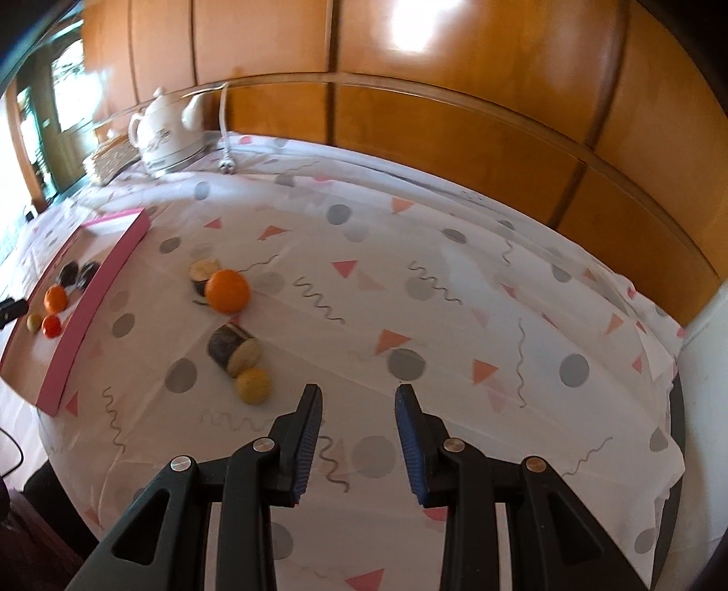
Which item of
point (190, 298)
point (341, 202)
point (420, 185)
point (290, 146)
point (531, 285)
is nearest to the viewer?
point (190, 298)

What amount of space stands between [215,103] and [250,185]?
0.339 m

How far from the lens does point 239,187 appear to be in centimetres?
33.5

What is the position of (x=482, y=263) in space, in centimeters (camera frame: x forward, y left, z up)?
(27.2, -13.3, 5.7)

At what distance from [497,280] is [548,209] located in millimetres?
184

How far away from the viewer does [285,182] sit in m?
0.332

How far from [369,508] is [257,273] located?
232 mm

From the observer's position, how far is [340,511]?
0.150 m

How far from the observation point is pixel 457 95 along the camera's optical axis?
0.267m

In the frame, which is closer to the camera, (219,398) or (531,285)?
(219,398)

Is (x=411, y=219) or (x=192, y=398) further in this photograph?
(x=411, y=219)

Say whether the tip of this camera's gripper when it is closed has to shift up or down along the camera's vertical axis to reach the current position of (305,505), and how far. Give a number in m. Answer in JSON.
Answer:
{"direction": "down", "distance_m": 0.086}

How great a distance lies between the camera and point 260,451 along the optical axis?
0.073 meters

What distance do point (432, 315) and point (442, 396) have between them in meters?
0.079

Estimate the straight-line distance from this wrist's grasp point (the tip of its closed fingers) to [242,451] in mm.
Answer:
68

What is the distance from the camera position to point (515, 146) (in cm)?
28.0

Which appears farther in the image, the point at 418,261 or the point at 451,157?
the point at 451,157

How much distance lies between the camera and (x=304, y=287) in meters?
0.261

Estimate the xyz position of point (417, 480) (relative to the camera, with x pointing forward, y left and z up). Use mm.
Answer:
(71, -17, -48)

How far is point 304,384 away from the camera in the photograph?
20.4 centimetres

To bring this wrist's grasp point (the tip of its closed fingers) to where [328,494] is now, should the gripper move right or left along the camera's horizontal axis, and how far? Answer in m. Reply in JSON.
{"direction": "left", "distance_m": 0.020}

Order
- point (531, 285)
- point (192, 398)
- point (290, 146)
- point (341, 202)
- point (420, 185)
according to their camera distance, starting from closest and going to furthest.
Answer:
point (192, 398)
point (531, 285)
point (341, 202)
point (420, 185)
point (290, 146)

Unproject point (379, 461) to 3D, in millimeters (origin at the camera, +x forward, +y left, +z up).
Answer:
(174, -15, -99)

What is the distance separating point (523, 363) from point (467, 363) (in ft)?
0.195

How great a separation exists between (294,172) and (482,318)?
1.122ft

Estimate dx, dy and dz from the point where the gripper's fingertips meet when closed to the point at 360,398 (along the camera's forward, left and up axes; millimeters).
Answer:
(72, -1, -23)

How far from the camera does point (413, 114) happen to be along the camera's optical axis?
0.316 metres
